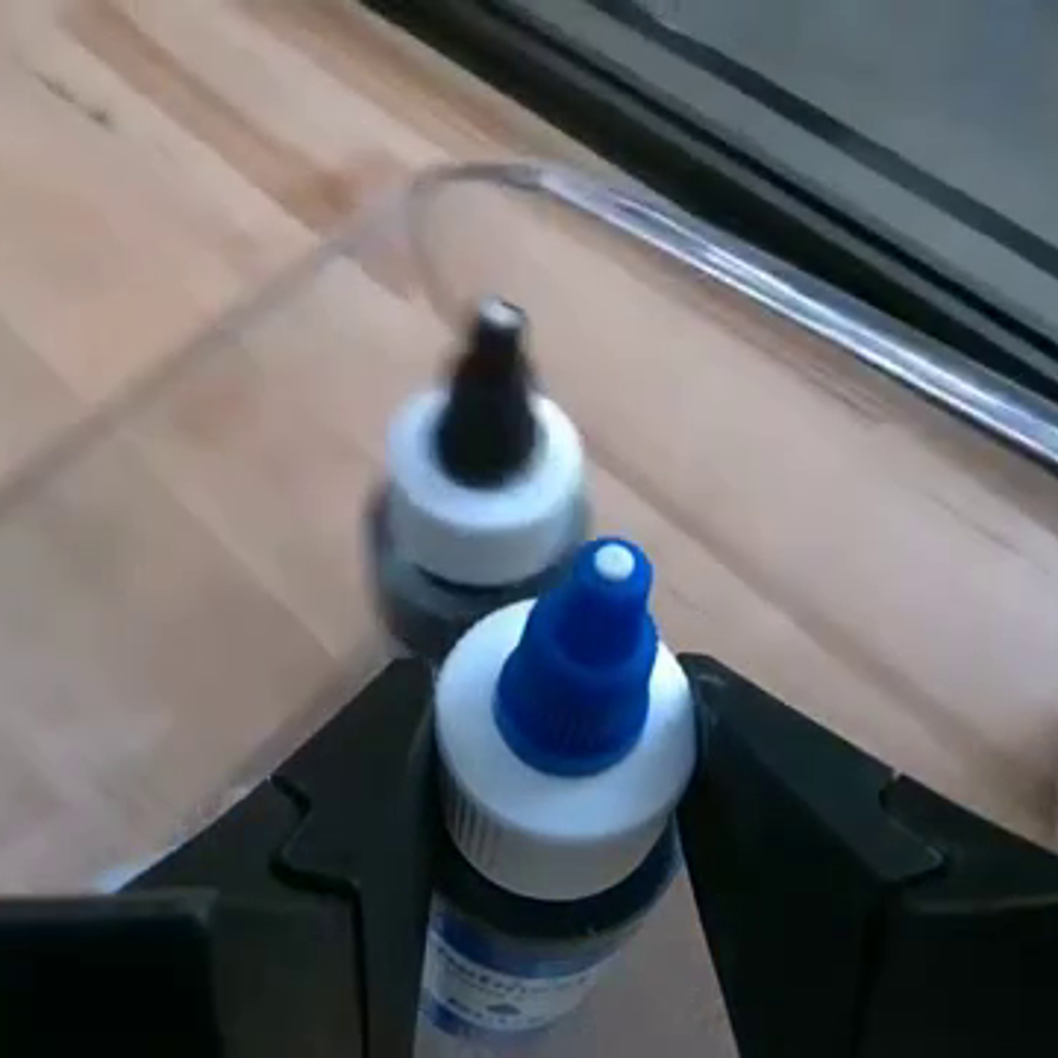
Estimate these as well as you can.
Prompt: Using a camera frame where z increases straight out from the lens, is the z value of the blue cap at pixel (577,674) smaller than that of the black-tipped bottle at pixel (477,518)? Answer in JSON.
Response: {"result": "yes"}

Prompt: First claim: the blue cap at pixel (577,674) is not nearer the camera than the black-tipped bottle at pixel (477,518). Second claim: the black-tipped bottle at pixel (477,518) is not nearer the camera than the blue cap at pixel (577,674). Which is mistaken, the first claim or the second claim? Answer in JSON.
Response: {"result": "the first claim"}

